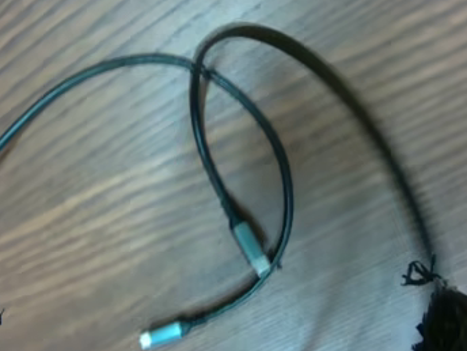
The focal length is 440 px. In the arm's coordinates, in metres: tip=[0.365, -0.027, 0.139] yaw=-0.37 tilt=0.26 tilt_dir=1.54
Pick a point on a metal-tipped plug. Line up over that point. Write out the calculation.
Metal-tipped plug: pixel (164, 333)
Spot straight below the gripper: (239, 162)
Error right in the picture ≈ -0.042 m
Error up in the picture ≈ -0.103 m
Picture right, in the arm's axes = (cos(yaw), sin(yaw)) = (cos(-0.37), sin(-0.37)) = (0.932, -0.362)
Picture up, in the arm's axes = (-sin(yaw), cos(yaw)) = (0.362, 0.932)
Move = error right × picture right + error up × picture up = -0.042 × (0.932, -0.362) + (-0.103) × (0.362, 0.932) = (-0.076, -0.081) m
New position = tip + move = (0.365, -0.027) + (-0.076, -0.081) = (0.289, -0.108) m
Length of the move = √((-0.076)² + (-0.081)²) = 0.111 m
Lined up already (within 0.02 m)? 0.111 ≥ 0.02, so no
